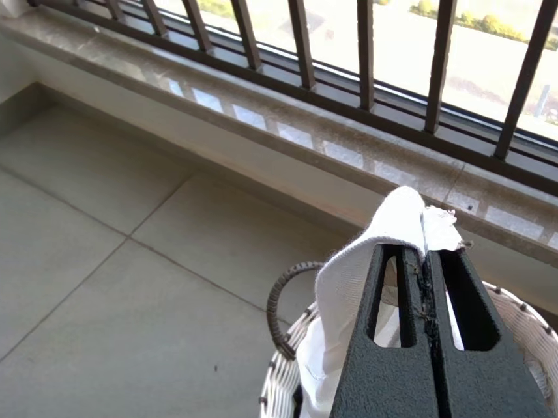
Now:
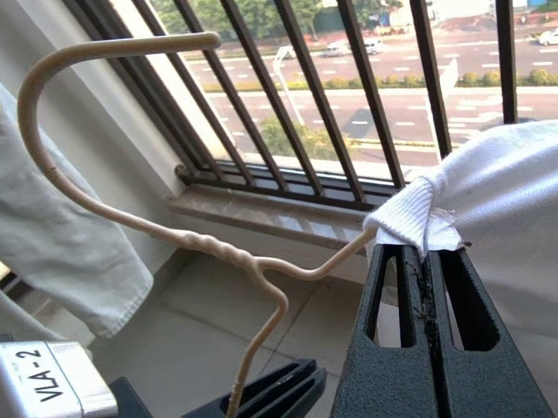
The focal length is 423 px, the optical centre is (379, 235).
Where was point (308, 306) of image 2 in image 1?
[180, 192]
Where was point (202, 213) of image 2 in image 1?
[47, 46]
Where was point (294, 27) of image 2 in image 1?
out of view
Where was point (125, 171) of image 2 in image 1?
out of view
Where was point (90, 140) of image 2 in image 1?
out of view
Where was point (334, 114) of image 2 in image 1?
out of view
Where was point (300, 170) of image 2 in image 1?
[185, 18]
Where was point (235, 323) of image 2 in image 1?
[83, 197]
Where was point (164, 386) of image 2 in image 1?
out of view
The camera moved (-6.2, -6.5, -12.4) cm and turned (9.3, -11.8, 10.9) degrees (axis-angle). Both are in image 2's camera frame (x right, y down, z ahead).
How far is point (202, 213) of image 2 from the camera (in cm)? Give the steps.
In image 1: (47, 46)
Lens distortion: too large to triangulate
Estimated depth ≈ 127.0 cm
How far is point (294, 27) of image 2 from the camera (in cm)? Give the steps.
In image 1: out of view, so can't triangulate
Estimated depth ≈ 79.4 cm
